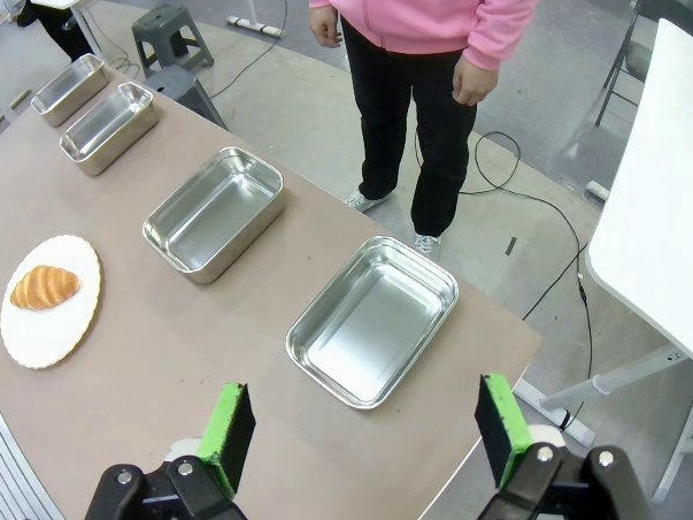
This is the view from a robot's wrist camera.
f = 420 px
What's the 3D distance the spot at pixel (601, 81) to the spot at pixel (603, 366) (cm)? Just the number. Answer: 176.0
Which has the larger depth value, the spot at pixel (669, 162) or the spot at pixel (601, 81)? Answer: spot at pixel (601, 81)
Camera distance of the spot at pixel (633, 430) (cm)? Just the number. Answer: 114.7
